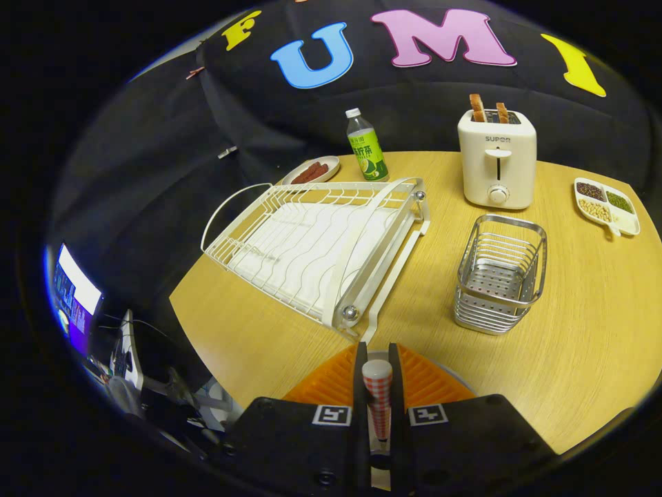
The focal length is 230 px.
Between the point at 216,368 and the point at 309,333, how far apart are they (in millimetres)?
222

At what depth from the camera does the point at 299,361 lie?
0.869ft

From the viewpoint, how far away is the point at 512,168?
0.215 m

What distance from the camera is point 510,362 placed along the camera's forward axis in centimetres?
14.2

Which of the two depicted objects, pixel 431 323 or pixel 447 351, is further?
pixel 431 323

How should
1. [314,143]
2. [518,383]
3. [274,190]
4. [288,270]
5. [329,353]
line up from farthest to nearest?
[314,143], [274,190], [288,270], [329,353], [518,383]

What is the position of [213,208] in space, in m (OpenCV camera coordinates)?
(-0.595, -0.224, 1.000)

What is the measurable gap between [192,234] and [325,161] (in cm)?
75.8

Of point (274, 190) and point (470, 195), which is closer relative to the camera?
point (470, 195)

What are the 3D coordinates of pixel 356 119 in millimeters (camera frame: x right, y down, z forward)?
(33, -293, 379)

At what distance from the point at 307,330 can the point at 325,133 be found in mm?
745

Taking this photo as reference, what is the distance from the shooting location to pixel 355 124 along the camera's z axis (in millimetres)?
386

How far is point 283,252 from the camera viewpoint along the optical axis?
1.427 feet

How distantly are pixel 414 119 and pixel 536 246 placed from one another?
523 mm

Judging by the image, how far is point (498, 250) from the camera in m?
0.237

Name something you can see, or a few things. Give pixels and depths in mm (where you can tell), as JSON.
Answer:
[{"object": "white dish rack", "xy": [318, 241], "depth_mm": 410}, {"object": "spoon", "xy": [378, 397]}, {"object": "white toaster", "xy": [497, 159], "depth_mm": 221}, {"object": "metal wire basket", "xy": [503, 273]}, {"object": "green bottle", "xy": [366, 146], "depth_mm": 408}, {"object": "plate", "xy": [464, 379]}]

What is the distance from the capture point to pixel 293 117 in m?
0.723

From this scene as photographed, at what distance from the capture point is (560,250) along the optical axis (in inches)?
7.37
